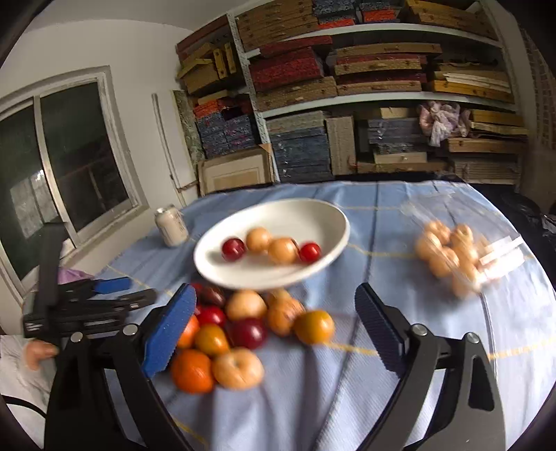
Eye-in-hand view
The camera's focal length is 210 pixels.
[request] Camera-to-surface at (256, 150) range?
A: 4.5m B: 8.1m C: 2.5m D: 1.4m
[reply] D
[request] How much more distant than the surface at (333, 226) is the surface at (177, 181)?
A: 0.8m B: 1.2m C: 1.8m
[reply] B
[request] Tell me how far into the scene the surface at (142, 211) sits, measured from the camera.
A: 0.7m B: 3.8m C: 1.3m D: 2.2m
[reply] C
[request] Is the surface at (133, 204) out past 2m from the camera?
A: No B: Yes
[reply] A
[request] Give an estimate of the distance between the surface at (256, 150) and the surface at (333, 226).
A: 0.6m B: 1.2m C: 2.6m D: 0.3m
[reply] B
[request] is the camera less than 2m away from the surface at (336, 158)
A: Yes B: No
[reply] A
[request] Where along the depth axis is the surface at (306, 168), counting from the camera?
A: 0.8m B: 0.4m C: 1.4m
[reply] C
